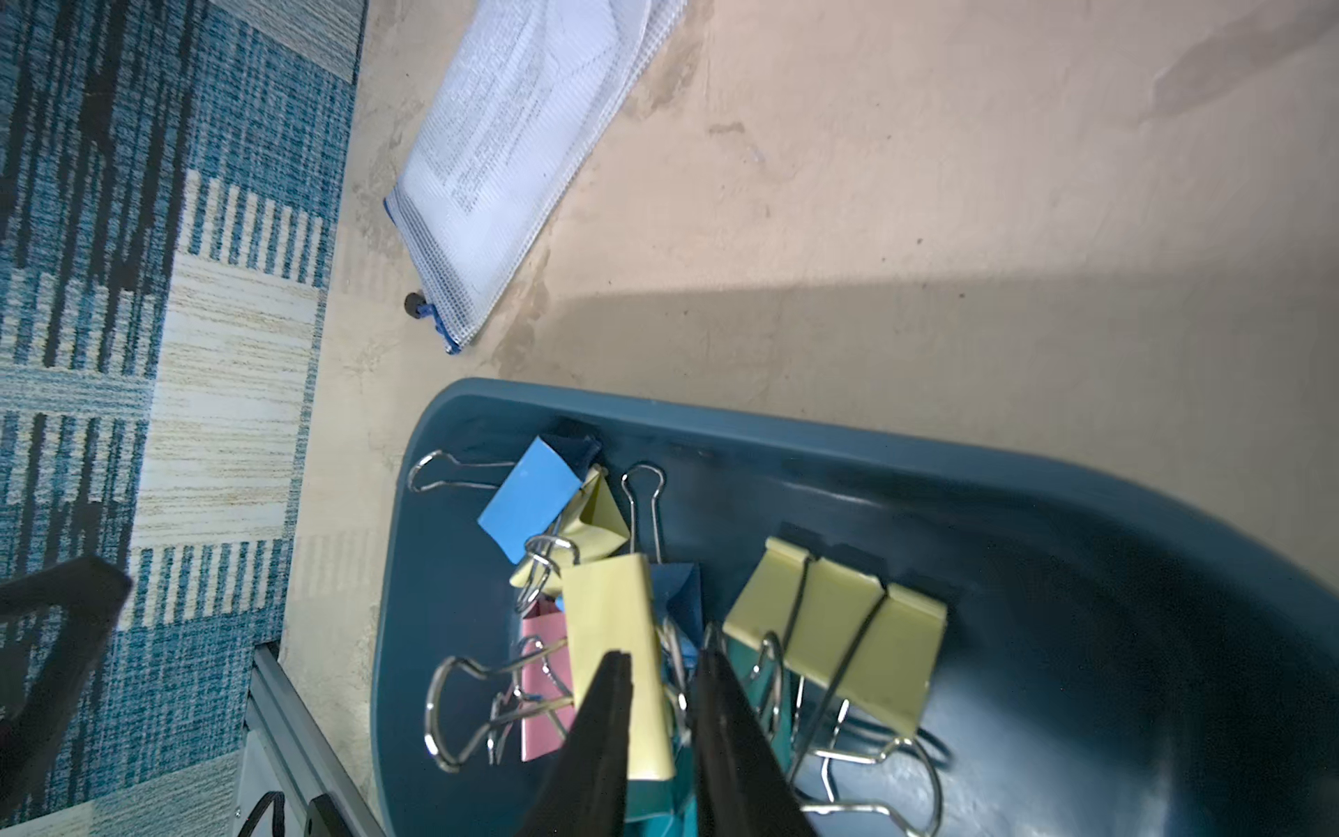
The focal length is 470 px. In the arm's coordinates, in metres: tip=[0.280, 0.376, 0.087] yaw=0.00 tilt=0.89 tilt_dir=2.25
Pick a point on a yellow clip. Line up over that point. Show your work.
Yellow clip: at (820, 591)
Spot straight below the gripper: (772, 633)
Offset right in the image ≈ 0.011 m
Offset up in the image ≈ 0.011 m
Image right, in the arm's axes = (cos(yaw), sin(yaw)) = (cos(0.00), sin(0.00)) = (1.000, 0.000)
Image up, in the arm's axes = (-sin(yaw), cos(yaw)) = (0.000, 1.000)
Move = offset right × image right + offset up × image up = 0.011 × (1.000, 0.000) + 0.011 × (0.000, 1.000) = (0.011, 0.011) m
Target = tip + move = (0.280, 0.376) + (0.011, 0.011) = (0.291, 0.387) m
Distance to move = √(0.011² + 0.011²) = 0.016 m
Lined up to begin with (within 0.02 m)? 0.016 < 0.02, so yes
